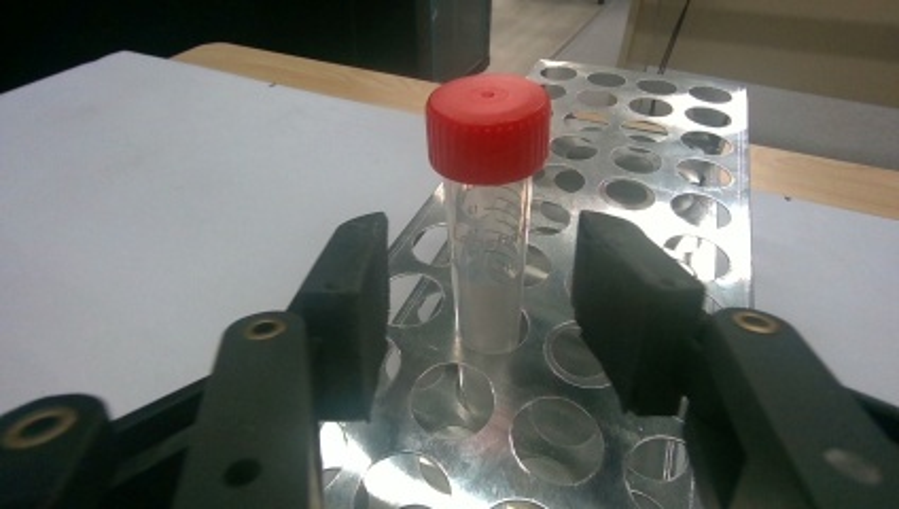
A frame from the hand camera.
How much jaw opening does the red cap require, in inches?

0.7 in

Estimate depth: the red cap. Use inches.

2.5 in

